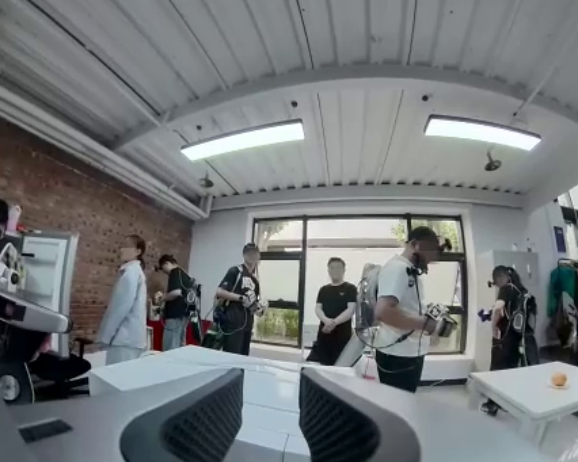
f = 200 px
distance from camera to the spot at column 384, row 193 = 3.04 metres
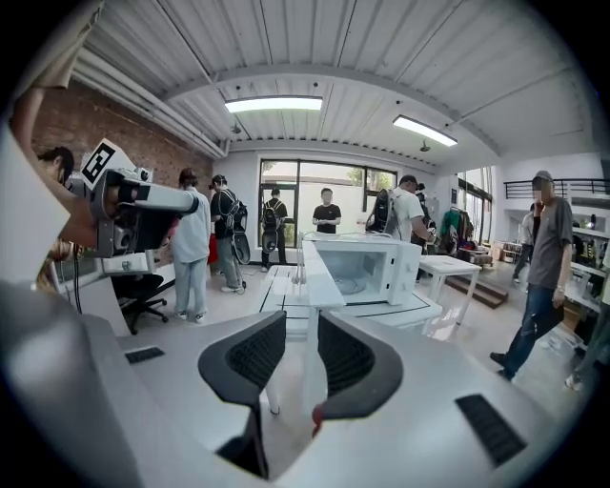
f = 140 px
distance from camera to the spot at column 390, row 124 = 1.92 metres
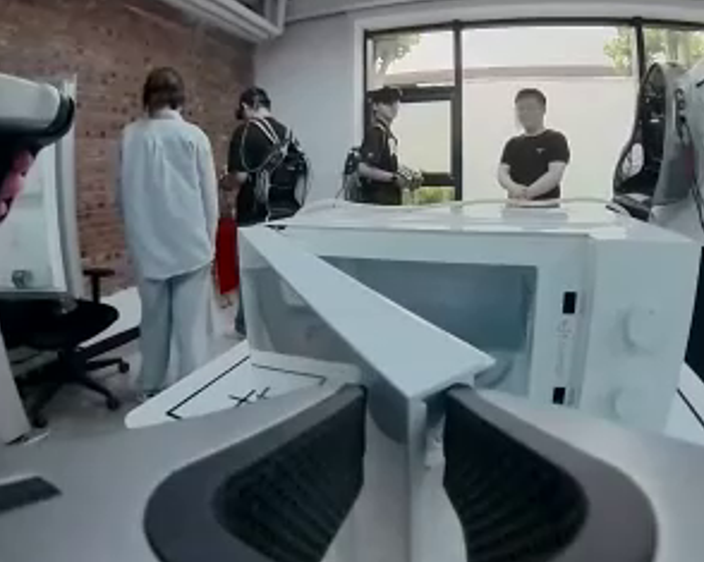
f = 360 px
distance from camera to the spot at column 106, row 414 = 1.72 metres
